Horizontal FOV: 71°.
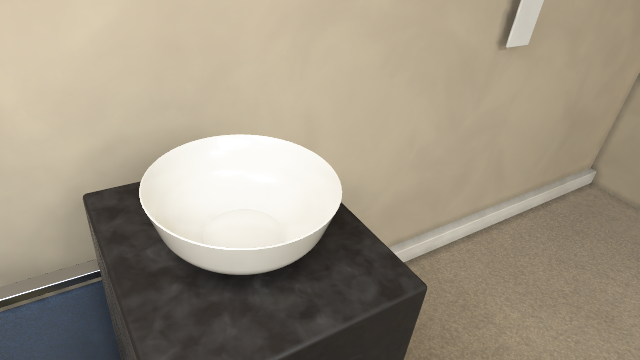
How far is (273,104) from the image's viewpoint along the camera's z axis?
4.275 feet

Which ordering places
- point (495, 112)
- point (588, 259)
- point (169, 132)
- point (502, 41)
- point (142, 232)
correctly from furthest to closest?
point (588, 259), point (495, 112), point (502, 41), point (169, 132), point (142, 232)

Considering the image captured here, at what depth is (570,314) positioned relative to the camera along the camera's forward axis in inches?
77.02

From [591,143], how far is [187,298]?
106.34 inches

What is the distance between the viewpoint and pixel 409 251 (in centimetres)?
209.2

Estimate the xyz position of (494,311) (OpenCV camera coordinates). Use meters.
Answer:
(0.742, 0.559, 1.927)

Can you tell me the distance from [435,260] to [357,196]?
2.174ft

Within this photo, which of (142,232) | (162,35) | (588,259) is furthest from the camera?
(588,259)

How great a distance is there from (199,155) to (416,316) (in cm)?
54.3

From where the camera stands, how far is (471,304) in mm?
1947

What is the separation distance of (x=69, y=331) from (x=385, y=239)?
1.28 meters

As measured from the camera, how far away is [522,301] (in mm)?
1991

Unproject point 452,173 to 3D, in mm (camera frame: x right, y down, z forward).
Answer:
(592, -29, 2025)

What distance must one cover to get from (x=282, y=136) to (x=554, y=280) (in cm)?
154.4

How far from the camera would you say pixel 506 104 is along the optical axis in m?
1.97

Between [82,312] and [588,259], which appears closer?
[82,312]

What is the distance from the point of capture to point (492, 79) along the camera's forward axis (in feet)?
5.96

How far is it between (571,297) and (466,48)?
4.074 ft

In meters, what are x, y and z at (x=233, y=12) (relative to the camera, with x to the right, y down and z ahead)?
(-0.210, -0.406, 1.098)

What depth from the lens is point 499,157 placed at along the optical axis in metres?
2.18

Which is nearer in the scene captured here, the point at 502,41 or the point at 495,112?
the point at 502,41

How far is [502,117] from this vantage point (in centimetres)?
200.7

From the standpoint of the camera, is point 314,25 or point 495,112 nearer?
point 314,25
